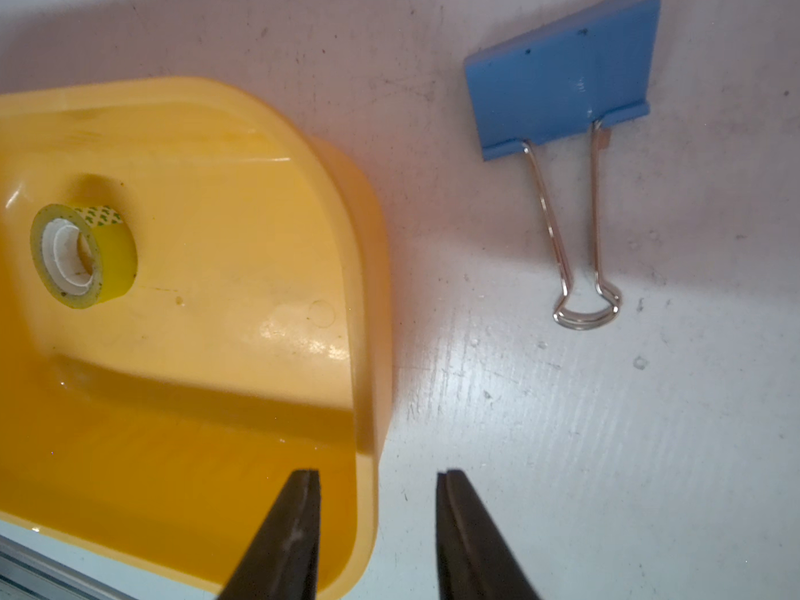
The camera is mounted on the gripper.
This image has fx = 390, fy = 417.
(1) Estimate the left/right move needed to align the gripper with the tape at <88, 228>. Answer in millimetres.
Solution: 142 millimetres to the left
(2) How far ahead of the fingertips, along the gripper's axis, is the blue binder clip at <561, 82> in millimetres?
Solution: 64 millimetres
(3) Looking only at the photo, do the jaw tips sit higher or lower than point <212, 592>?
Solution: higher
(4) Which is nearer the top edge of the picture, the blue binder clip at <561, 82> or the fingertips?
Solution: the blue binder clip at <561, 82>
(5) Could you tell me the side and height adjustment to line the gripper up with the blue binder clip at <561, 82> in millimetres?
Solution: 50 millimetres to the right and 84 millimetres up
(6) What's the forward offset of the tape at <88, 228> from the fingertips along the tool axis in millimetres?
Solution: 106 millimetres
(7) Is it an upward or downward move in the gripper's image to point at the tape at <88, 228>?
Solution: up
